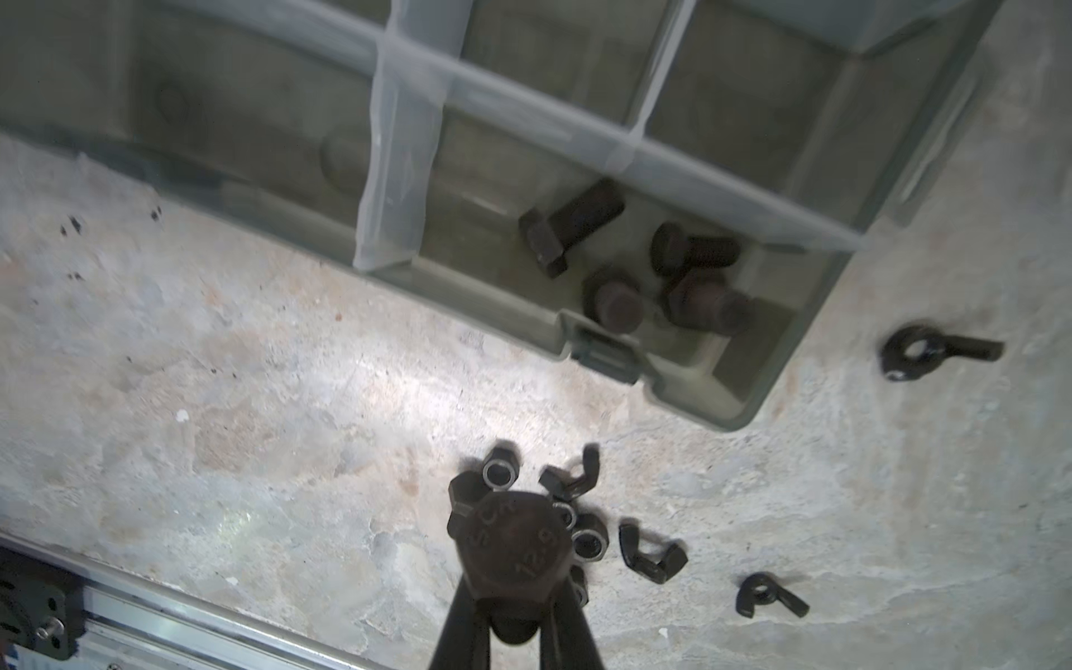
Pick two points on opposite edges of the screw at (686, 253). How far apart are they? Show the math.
True size ≈ 3.4 cm
Opposite edges: (651, 244), (729, 265)
Apparent size = √((729 − 651)² + (265 − 244)²) = 81 px
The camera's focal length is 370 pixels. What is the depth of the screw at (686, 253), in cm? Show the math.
Distance = focal length × true size ÷ apparent size = 370 × 3.4 ÷ 81 = 15.5 cm
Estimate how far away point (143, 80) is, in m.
0.17
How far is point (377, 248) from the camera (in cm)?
13.6
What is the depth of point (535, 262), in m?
0.17
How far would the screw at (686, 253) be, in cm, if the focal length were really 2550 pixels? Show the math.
Distance = focal length × true size ÷ apparent size = 2550 × 3.4 ÷ 81 = 107.0 cm
